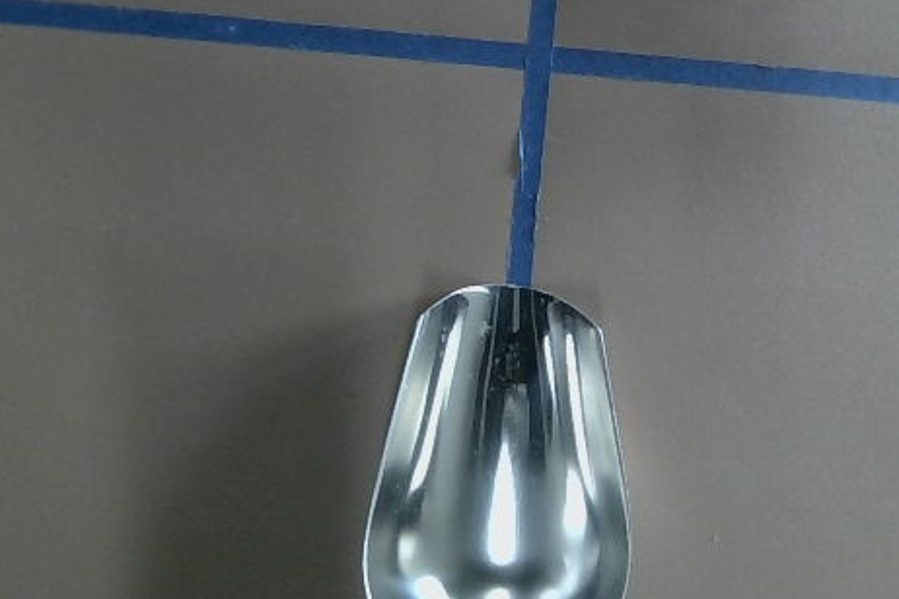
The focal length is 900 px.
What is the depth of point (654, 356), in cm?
36.2
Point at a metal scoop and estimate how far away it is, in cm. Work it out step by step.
Position in the image: (495, 541)
Endpoints: (373, 510), (626, 560)
Span in pixels = √((626 − 373)² + (560 − 510)²) = 258 px
Physical span ≈ 9.6 cm
Distance = focal length × physical span ÷ span in pixels = 900 × 9.6 ÷ 258 = 33.5 cm
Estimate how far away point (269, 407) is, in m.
0.36
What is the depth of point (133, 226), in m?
0.35
